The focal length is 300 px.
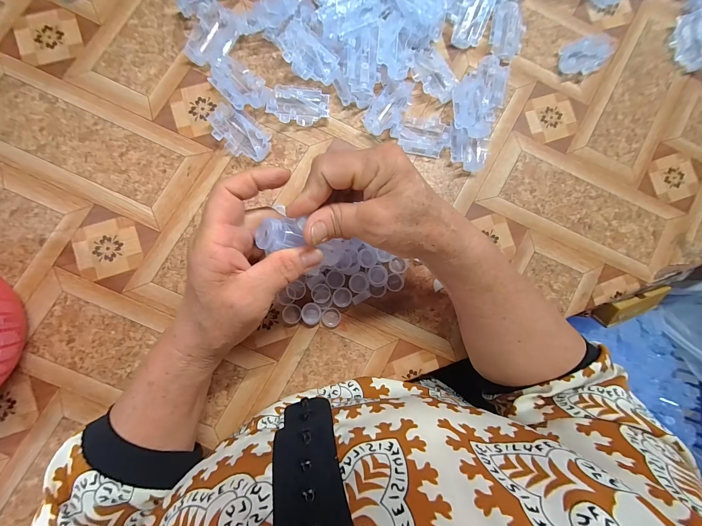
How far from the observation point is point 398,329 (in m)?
0.328

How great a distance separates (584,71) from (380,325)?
1.321ft

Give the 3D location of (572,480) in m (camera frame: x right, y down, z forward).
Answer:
(0.127, 0.125, 0.169)

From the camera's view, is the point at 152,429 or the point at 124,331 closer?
the point at 152,429

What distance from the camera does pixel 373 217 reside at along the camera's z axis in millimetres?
195

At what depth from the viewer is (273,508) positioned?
171mm

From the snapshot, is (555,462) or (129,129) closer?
(555,462)

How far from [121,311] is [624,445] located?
1.456 ft

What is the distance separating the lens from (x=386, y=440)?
20.4cm

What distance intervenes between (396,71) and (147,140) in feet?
0.919

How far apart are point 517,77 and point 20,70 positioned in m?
0.554

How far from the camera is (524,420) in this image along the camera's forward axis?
0.841ft

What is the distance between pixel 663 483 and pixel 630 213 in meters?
0.309

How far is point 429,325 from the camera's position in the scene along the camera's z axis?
0.332 meters

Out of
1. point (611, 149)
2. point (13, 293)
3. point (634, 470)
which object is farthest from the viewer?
point (611, 149)

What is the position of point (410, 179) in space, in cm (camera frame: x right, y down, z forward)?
(3.9, -5.5, 19.4)

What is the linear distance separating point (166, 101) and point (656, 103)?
1.963 feet

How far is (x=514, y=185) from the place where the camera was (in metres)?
0.354

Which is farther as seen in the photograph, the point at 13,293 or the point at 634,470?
the point at 13,293

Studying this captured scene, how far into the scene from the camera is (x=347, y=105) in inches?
13.32

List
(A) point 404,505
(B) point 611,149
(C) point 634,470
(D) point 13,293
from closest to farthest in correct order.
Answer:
(A) point 404,505 < (C) point 634,470 < (D) point 13,293 < (B) point 611,149

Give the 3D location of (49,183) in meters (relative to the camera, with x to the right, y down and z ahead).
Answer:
(-0.312, -0.083, 0.306)

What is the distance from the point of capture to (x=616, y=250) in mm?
358
